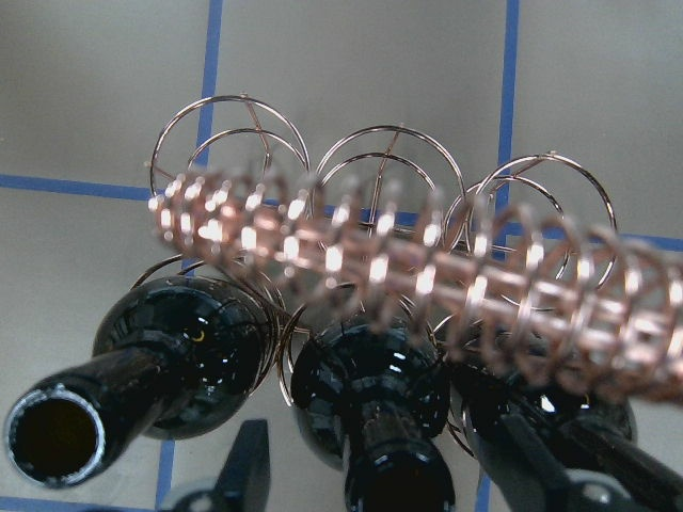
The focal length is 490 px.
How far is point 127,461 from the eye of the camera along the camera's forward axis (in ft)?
1.19

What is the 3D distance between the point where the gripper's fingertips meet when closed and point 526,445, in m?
0.05

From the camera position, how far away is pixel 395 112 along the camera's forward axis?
385 mm

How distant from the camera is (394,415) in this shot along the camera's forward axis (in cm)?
15.5

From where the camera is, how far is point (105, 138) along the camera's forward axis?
378 mm

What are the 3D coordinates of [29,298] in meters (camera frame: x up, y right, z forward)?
(-0.034, -0.239, 0.369)

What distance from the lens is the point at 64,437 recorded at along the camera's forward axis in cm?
12.4

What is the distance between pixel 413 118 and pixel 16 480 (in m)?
0.40

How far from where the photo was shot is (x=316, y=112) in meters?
0.38

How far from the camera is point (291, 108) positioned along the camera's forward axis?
0.38m

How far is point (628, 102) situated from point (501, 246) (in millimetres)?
166

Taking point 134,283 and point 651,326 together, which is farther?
point 134,283

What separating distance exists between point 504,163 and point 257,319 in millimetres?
245

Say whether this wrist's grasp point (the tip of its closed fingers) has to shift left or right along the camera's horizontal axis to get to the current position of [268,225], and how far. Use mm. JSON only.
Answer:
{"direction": "left", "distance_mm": 39}

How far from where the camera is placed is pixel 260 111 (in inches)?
15.04

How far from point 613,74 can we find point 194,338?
14.97 inches

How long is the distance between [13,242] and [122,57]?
16.4cm

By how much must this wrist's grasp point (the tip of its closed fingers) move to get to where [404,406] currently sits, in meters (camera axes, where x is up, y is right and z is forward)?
(0.008, 0.008, 0.006)

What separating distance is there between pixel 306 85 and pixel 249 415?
255mm

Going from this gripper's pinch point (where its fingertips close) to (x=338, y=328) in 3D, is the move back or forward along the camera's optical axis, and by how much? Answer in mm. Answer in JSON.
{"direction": "forward", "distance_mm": 60}

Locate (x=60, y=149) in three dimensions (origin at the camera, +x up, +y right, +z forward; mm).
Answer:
(79, -220, 376)

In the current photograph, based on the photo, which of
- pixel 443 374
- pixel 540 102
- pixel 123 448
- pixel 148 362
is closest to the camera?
pixel 123 448

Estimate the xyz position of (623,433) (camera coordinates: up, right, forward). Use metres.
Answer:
(-0.068, 0.104, 0.186)

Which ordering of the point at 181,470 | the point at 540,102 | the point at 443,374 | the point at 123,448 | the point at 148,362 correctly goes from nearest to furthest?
the point at 123,448 < the point at 148,362 < the point at 443,374 < the point at 181,470 < the point at 540,102

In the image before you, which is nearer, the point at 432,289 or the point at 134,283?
the point at 432,289

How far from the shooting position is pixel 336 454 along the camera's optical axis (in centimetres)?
20.7

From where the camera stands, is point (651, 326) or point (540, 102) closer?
point (651, 326)
